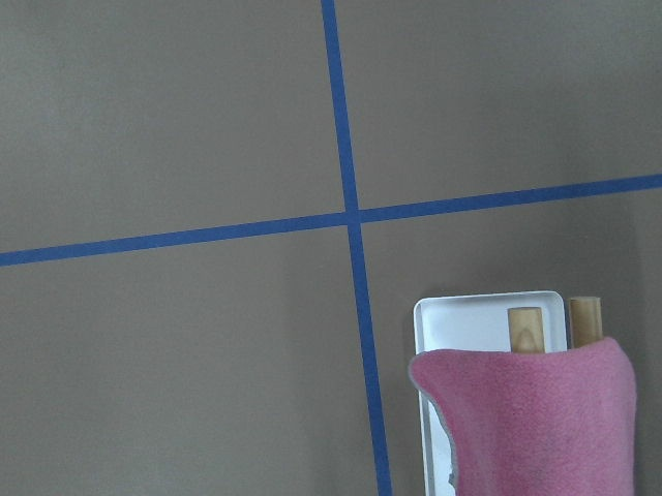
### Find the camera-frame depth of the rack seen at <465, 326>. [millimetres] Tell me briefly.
About 353mm.

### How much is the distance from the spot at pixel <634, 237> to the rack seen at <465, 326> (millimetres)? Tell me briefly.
The distance is about 139mm.

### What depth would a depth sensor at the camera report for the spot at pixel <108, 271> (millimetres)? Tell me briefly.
Its depth is about 372mm.

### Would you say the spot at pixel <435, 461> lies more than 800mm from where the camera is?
no

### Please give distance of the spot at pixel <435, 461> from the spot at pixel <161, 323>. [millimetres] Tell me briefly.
They're about 227mm apart.

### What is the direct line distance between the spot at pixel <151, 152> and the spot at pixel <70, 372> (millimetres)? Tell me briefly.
Roughly 181mm.

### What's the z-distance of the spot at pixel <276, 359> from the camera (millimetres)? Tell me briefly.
361mm from the camera.

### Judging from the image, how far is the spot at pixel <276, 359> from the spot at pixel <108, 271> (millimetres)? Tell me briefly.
That's roughly 147mm.

